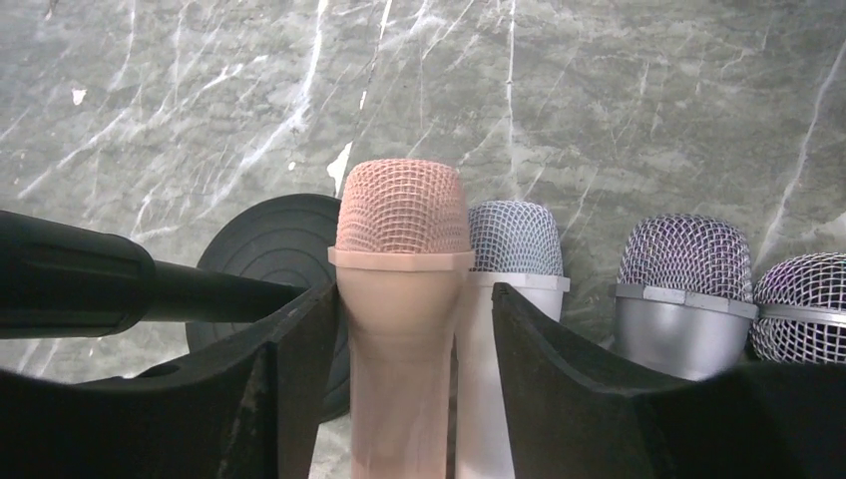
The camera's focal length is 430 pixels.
What's the distance from my viewpoint to the pink microphone near (x=402, y=259)?

127 mm.

